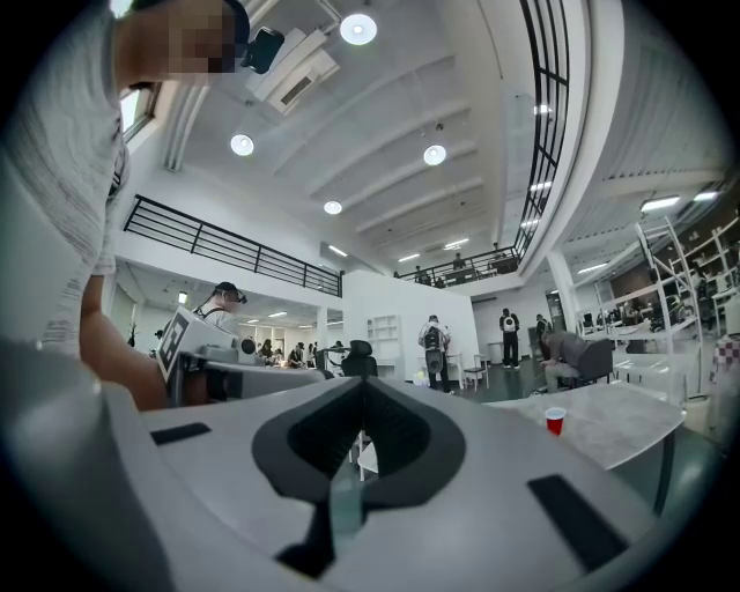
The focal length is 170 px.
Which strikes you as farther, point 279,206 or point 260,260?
point 279,206

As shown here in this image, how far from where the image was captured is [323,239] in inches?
248.57

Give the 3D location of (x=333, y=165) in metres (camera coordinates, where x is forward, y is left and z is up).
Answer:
(4.614, 1.049, 3.809)

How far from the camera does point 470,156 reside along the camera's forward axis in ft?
14.278

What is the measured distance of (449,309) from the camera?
4151mm

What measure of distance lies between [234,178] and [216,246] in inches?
89.18

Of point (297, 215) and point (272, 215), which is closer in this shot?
point (272, 215)

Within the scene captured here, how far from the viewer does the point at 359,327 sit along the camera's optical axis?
5.399 m

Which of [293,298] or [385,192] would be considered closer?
[293,298]

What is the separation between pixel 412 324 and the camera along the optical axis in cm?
456.0

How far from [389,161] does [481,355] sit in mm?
5927

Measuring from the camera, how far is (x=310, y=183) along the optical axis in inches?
200.07

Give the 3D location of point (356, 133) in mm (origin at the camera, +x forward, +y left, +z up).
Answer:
(3737, 301, 4220)

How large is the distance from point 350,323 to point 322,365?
1.781 metres

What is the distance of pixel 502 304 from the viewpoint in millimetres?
5186

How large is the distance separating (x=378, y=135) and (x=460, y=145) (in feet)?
8.449

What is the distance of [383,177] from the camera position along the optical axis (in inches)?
206.48

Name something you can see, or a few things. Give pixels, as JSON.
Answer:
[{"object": "cup", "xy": [555, 421]}]
